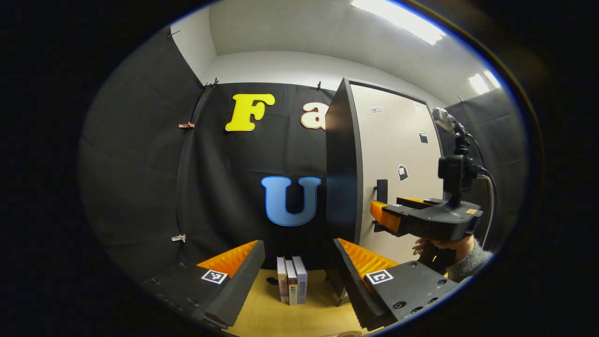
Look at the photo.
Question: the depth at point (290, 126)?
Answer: Around 84.9 cm.

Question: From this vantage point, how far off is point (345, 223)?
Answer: 40.8 cm.

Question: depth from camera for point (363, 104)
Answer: Maybe 37.9 cm.

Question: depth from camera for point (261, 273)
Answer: 64.0 cm.

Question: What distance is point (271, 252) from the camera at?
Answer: About 69.6 cm from the camera.

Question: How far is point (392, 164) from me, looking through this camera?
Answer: About 35.2 cm from the camera.

